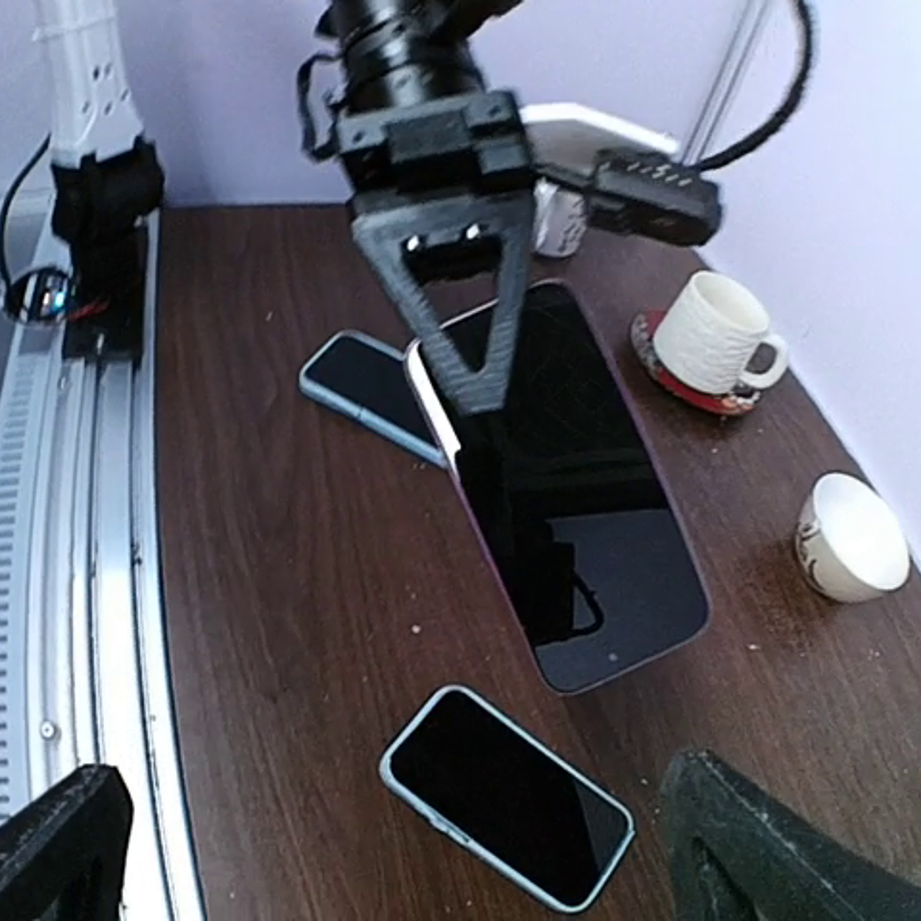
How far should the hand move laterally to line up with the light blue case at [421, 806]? right: 1.7 cm
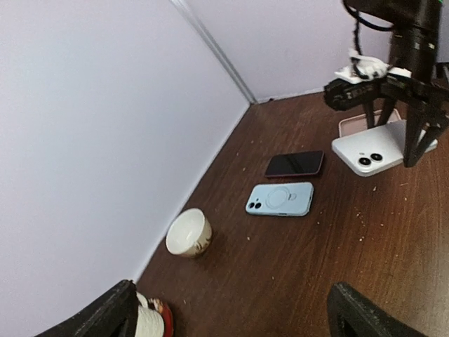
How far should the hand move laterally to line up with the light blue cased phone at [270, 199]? right: 8.1 cm
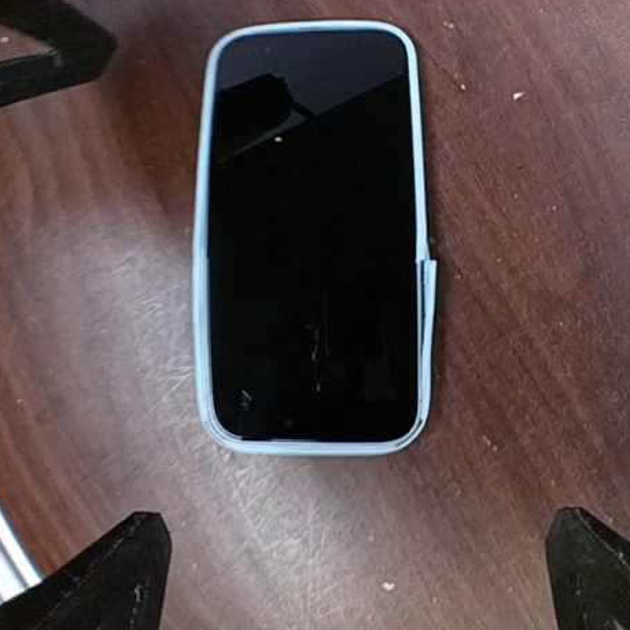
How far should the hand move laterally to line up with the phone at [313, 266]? left: 1.4 cm
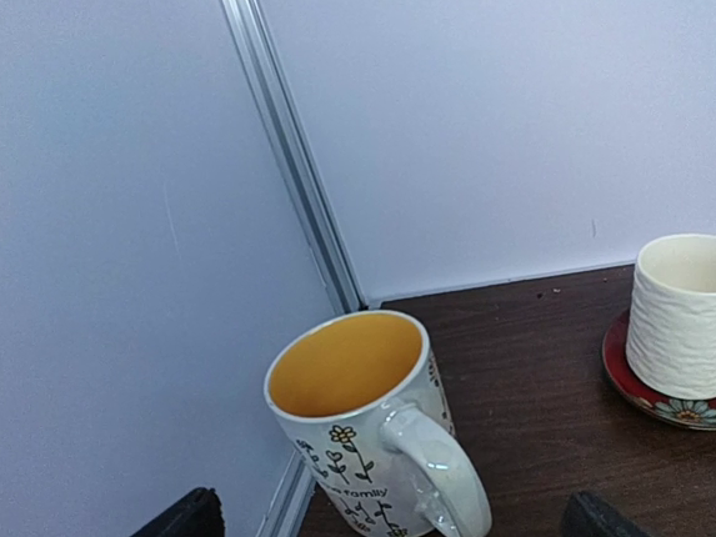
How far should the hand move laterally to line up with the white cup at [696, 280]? right: 22.8 cm
